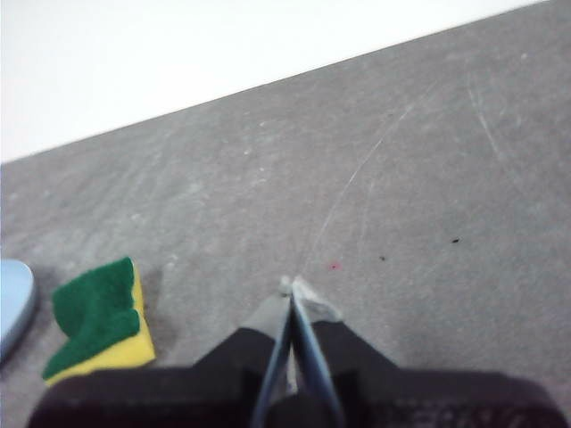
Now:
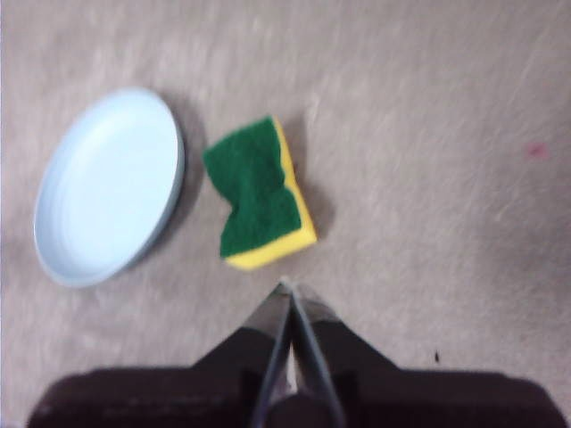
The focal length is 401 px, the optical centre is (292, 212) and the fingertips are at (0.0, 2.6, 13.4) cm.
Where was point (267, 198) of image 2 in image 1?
[110, 314]
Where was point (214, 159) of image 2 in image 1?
[65, 292]
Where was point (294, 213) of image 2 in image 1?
[135, 321]
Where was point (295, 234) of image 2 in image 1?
[132, 339]
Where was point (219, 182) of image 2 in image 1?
[62, 313]
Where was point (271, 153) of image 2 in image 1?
[124, 283]
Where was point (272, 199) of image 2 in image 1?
[115, 315]
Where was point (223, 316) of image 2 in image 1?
out of view
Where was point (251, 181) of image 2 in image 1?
[97, 303]
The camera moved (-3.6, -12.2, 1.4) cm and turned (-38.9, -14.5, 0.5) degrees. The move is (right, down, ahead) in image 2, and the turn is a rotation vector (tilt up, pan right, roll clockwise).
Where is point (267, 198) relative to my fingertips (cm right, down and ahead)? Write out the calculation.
In image 1: (110, 314)
Lens distortion: small
With the camera's turn undone = (110, 314) rotated by (38.9, 14.5, -0.5) degrees = (217, 31)
Shift in y = 31 - 198 = -167 px
Pixels from centre = 31 - 212 = -181 px
Depth = (focal length * move down - pixels from centre * move ahead) / shift = (401 * (-12.2) - (-181) * 1.4) / (-167) = (-4892.2 - (-253.4)) / (-167) = -4638.8 / (-167) = 27.8 cm
Right of the camera = (x - centre x) * depth / focal length = (267 - 292) * 27.8 / 401 = -1.7 cm
Down from the camera = (y - centre y) * depth / focal length = (198 - 212) * 27.8 / 401 = -1.0 cm
From the fingertips = (right, down, depth) - fingertips = (-1.7, -1.0, 27.8) - (0.0, 2.6, 13.4) = (-1.7, -3.6, 14.4) cm
If I closed now, would that point be between the fingertips? no
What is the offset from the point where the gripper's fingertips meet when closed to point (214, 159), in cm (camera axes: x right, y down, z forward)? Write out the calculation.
In image 1: (65, 292)
Lens distortion: small
With the camera's turn undone = (65, 292) rotated by (38.9, 14.5, -0.5) degrees = (171, 9)
Shift in y = 9 - 159 = -150 px
Pixels from centre = 9 - 212 = -203 px
Depth = (focal length * move down - pixels from centre * move ahead) / shift = (401 * (-12.2) - (-203) * 1.4) / (-150) = (-4892.2 - (-284.2)) / (-150) = -4608 / (-150) = 30.7 cm
Right of the camera = (x - centre x) * depth / focal length = (214 - 292) * 30.7 / 401 = -6.0 cm
Down from the camera = (y - centre y) * depth / focal length = (159 - 212) * 30.7 / 401 = -4.1 cm
From the fingertips = (right, down, depth) - fingertips = (-6.0, -4.1, 30.7) - (0.0, 2.6, 13.4) = (-6.0, -6.7, 17.3) cm
If I closed now, would that point be between the fingertips? no
